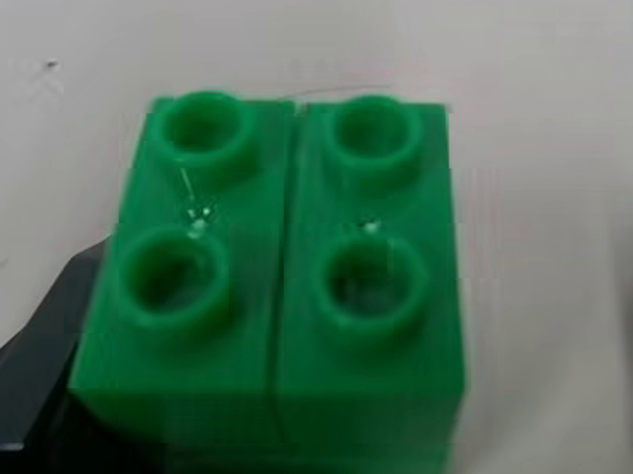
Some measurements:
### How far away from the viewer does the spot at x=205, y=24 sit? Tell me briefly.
That's 12.4 centimeters.

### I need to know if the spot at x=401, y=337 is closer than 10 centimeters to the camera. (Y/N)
Y

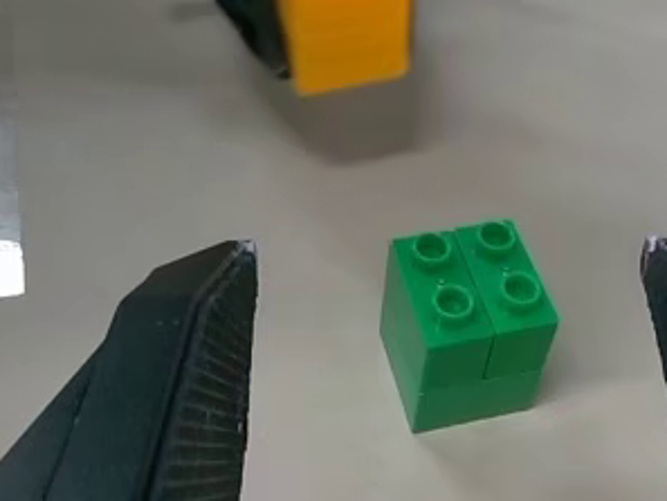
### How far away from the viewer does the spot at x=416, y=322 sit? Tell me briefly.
That's 19.0 centimeters.

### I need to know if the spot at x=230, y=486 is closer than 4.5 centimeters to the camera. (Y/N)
N

